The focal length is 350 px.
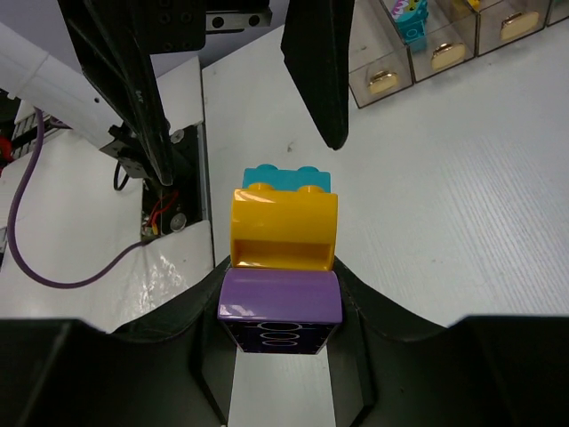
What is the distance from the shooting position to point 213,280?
110 millimetres

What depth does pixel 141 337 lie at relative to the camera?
2.43 inches

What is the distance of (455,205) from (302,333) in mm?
332

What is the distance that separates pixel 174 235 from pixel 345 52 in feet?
1.418

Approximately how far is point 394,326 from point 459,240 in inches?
12.84

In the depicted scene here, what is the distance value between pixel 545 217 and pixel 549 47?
217 millimetres

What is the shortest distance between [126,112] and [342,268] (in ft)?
0.371

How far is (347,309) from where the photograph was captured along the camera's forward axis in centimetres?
8.9

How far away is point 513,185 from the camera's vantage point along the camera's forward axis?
35.7 cm

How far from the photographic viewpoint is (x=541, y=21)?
0.405m

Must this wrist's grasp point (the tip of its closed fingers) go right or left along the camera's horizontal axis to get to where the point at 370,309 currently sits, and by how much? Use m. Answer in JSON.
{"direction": "right", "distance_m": 0.022}

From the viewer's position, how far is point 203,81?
669 millimetres

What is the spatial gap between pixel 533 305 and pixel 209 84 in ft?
1.957

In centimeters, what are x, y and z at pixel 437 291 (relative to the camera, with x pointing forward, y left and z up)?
(34.5, -15.5, -7.9)

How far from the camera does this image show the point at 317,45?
0.159m

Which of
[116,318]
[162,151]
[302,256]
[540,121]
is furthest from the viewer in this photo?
[116,318]

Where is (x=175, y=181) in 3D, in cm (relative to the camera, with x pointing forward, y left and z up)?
(54.8, 16.6, 4.9)

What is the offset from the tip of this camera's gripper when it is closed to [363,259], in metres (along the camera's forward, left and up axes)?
(0.242, -0.091, -0.032)

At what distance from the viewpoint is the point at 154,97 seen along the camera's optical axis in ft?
0.419

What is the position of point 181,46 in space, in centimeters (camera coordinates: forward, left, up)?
(17.3, 5.0, 8.2)

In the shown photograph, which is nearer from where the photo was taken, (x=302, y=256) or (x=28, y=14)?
(x=302, y=256)

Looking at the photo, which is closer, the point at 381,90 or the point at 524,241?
the point at 524,241

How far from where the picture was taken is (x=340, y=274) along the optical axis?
0.379 feet

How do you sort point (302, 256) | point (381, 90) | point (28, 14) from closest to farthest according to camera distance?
point (302, 256)
point (381, 90)
point (28, 14)

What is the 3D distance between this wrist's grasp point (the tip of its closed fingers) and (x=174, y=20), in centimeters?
12.1

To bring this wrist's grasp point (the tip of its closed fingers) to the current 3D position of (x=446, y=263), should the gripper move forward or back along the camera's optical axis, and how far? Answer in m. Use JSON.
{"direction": "forward", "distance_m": 0.203}
